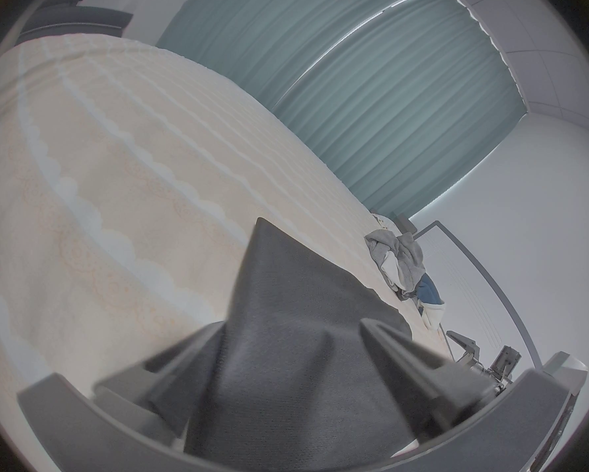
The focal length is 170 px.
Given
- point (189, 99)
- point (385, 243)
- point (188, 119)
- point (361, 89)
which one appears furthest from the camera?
point (361, 89)

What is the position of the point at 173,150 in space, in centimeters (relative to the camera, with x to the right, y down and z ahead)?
(-12.6, -9.0, 14.5)

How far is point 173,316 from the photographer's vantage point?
73mm

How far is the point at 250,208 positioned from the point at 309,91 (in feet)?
5.022

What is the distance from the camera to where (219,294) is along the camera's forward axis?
102mm

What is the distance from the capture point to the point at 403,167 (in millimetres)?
1394

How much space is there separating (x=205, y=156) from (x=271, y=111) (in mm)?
1479

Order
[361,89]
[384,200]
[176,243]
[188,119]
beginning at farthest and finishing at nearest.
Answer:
1. [384,200]
2. [361,89]
3. [188,119]
4. [176,243]

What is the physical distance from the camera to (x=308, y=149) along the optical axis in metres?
1.066

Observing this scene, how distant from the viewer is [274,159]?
1.175 feet

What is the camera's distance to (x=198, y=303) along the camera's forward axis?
0.289 ft

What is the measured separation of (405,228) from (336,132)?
1.093m

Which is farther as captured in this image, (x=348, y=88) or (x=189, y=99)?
(x=348, y=88)

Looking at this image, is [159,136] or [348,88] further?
[348,88]

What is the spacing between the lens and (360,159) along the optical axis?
142.4 cm

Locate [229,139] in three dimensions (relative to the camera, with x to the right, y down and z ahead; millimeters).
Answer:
(-110, -165, 259)

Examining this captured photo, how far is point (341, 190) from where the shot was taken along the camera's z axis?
87.1 cm

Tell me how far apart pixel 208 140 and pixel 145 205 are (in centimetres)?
16.1

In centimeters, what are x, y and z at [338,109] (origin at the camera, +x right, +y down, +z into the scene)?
(36.7, -105.7, 121.6)

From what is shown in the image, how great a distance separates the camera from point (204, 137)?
0.676ft

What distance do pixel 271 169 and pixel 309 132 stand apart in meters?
1.311

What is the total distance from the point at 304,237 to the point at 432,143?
5.921 ft
